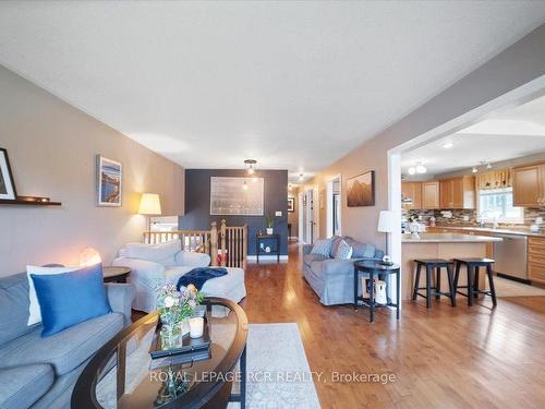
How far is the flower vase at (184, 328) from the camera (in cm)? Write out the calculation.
Edge pixels: (183, 319), (185, 335)
Physical span ≈ 10.3 cm
Apparent span = √((185 − 183)² + (335 − 319)²) = 16 px
Focal length ≈ 250 px
Depth = focal length × physical span ÷ apparent span = 250 × 10.3 ÷ 16 = 160.9 cm
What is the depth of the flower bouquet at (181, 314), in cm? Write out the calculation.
Edge pixels: (172, 285), (173, 343)
Physical span ≈ 35.0 cm
Apparent span = √((173 − 172)² + (343 − 285)²) = 58 px
Depth = focal length × physical span ÷ apparent span = 250 × 35.0 ÷ 58 = 150.9 cm
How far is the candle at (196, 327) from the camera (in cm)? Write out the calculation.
Edge pixels: (196, 316), (196, 338)
Physical span ≈ 13.9 cm
Apparent span = 338 − 316 = 22 px
Depth = focal length × physical span ÷ apparent span = 250 × 13.9 ÷ 22 = 158.0 cm
